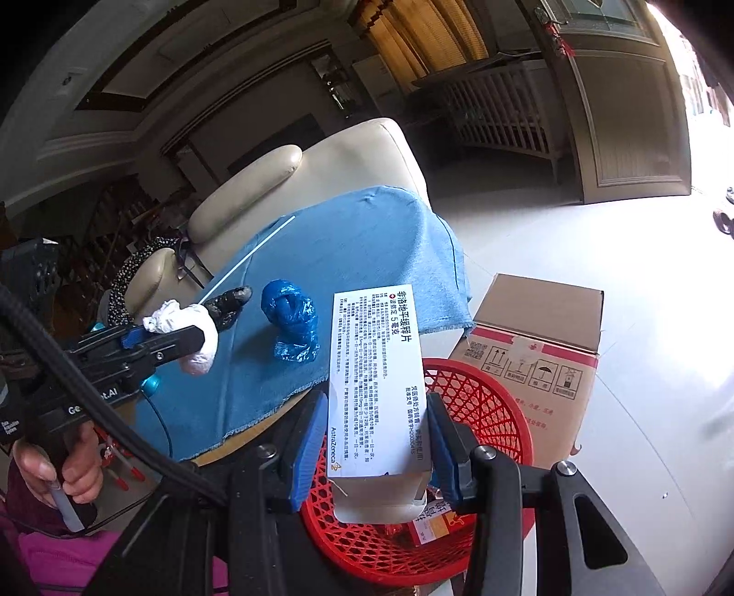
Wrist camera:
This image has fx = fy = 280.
nearer of the spot at pixel [210, 281] and the spot at pixel [363, 116]: the spot at pixel [210, 281]
depth reading for the spot at pixel [590, 175]: 101.0 cm
range the spot at pixel [410, 378] to the spot at pixel [363, 116]: 508.9 cm
farther item, the spot at pixel [410, 378] vs the spot at pixel [603, 267]: the spot at pixel [603, 267]
